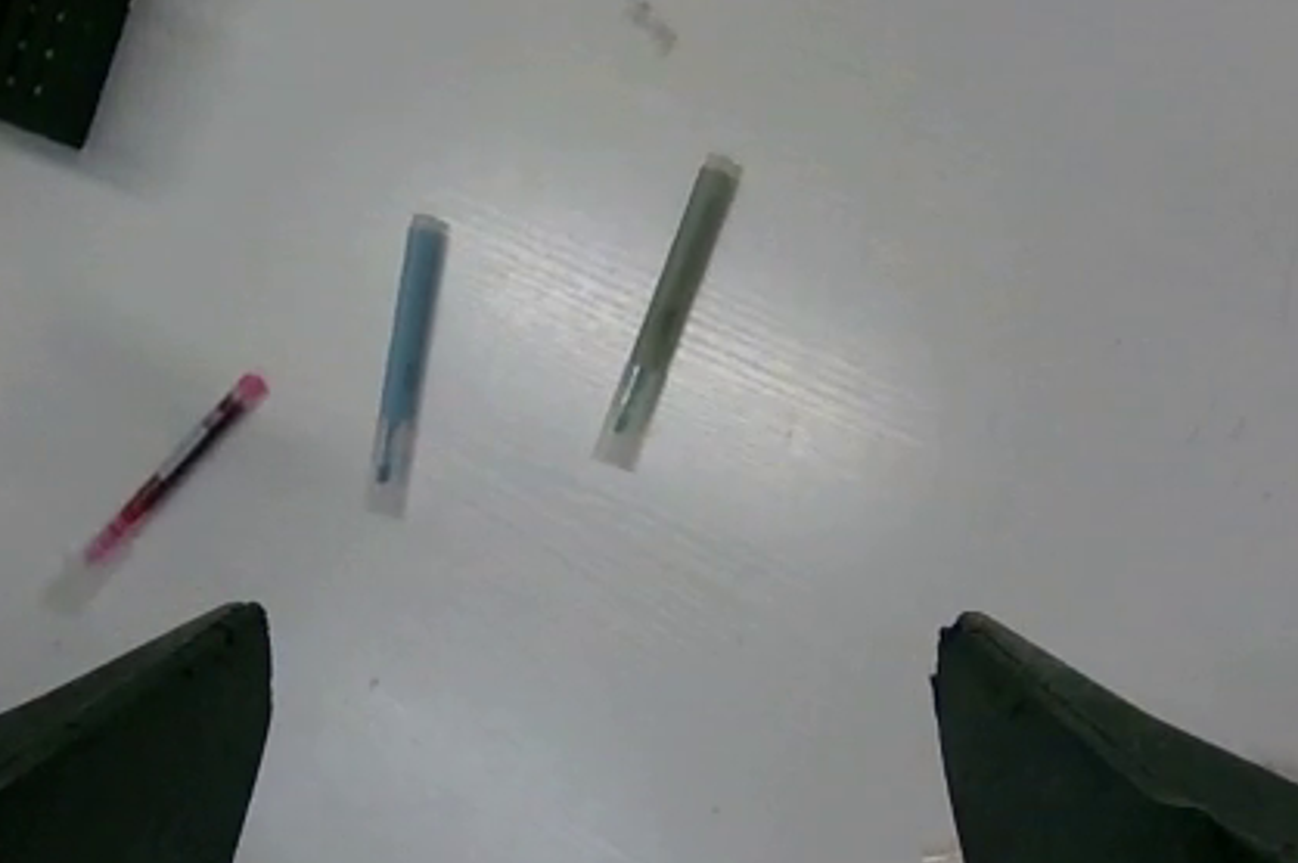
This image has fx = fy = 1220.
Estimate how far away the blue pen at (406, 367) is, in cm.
48.0
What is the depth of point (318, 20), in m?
0.504
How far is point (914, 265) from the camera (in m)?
0.422
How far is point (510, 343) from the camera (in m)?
0.470
